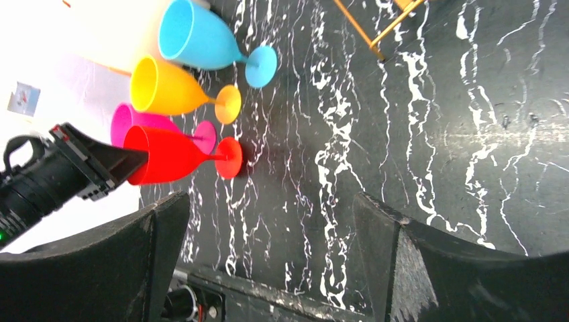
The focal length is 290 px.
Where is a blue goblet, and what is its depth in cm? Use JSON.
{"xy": [196, 38], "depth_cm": 36.5}
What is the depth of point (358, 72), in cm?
39.3
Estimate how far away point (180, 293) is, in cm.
56.6
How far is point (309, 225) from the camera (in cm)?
42.9
